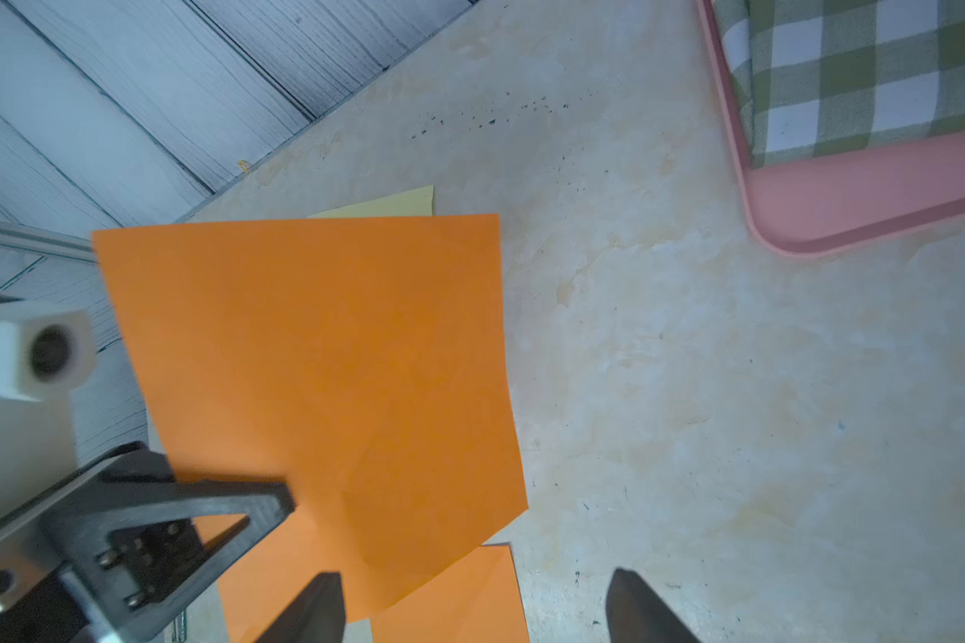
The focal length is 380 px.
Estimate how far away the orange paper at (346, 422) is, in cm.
16.7
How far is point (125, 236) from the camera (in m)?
0.129
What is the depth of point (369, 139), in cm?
43.1
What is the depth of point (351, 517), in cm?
17.0
